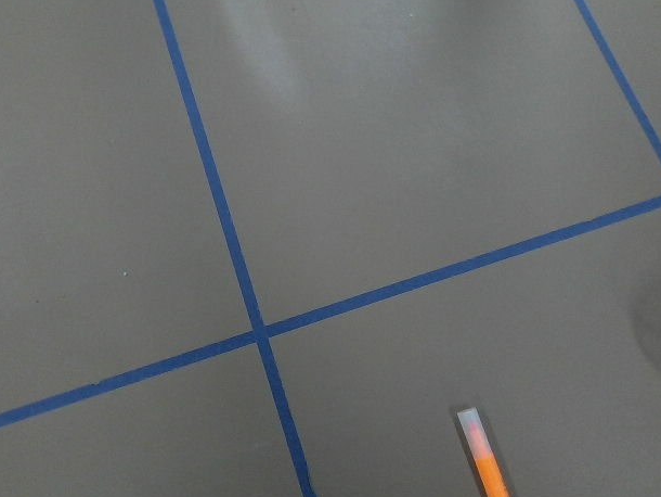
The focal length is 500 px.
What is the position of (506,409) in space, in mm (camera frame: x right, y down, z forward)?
(143, 131, 409)

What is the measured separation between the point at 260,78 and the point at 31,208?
0.231 meters

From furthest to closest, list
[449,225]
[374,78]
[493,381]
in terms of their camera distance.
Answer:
[374,78]
[449,225]
[493,381]

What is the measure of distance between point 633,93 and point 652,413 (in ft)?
0.963

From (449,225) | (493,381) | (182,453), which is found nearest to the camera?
(182,453)

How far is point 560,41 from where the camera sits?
0.493 metres

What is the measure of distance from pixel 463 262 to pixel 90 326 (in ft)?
1.038

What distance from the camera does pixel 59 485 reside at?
14.90 inches

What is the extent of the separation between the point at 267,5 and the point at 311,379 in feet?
1.153

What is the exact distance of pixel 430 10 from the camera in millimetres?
494

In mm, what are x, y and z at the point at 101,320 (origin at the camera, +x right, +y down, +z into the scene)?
(-188, 59, 409)

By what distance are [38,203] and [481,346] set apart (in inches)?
15.59

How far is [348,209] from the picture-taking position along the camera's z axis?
442 millimetres

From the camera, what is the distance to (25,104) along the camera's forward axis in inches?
17.70

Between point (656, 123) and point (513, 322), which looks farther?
point (656, 123)

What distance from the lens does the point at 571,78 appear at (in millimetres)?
484

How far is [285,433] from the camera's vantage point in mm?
396

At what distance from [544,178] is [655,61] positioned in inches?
6.90

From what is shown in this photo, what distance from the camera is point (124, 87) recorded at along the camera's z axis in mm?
458

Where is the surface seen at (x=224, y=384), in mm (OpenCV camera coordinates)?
(-85, 109, 402)

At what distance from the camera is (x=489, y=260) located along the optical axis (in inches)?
17.25

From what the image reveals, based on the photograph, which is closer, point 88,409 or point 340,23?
point 88,409

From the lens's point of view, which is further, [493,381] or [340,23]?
[340,23]
